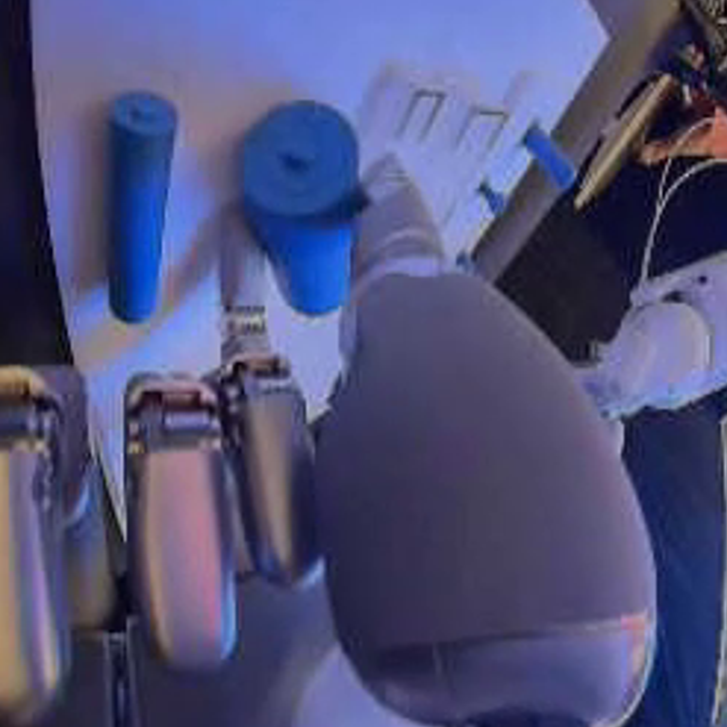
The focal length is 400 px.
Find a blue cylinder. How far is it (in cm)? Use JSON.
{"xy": [139, 128], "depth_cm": 6.8}
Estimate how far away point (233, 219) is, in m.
0.12
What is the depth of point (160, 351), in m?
0.14
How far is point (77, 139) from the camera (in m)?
0.07
